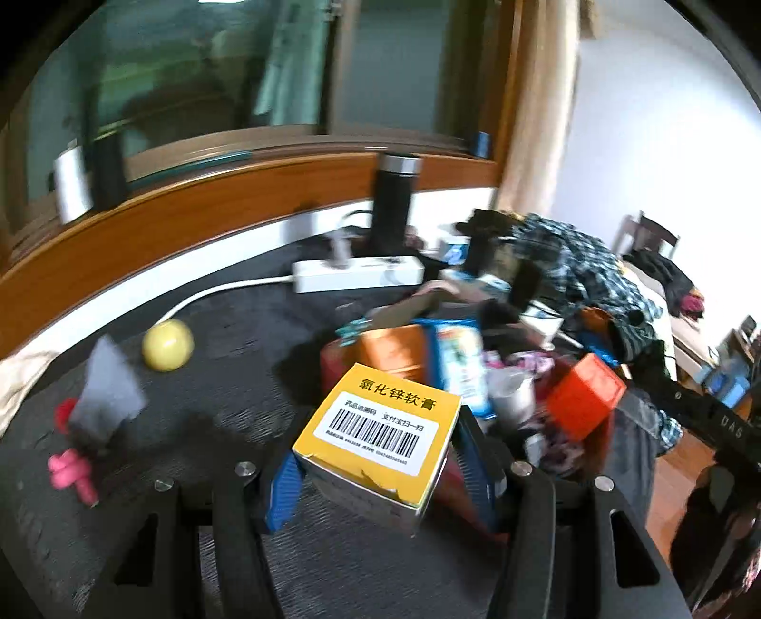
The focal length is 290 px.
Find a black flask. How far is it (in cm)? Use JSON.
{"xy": [393, 205], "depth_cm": 41.2}
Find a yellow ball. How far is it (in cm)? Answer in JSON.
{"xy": [168, 345], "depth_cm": 24.2}
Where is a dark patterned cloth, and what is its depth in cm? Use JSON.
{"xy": [229, 381], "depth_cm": 26.8}
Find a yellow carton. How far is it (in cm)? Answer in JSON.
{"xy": [381, 429], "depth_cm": 8.6}
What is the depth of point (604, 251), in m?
0.76
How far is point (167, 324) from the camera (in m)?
0.25
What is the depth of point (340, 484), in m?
0.08
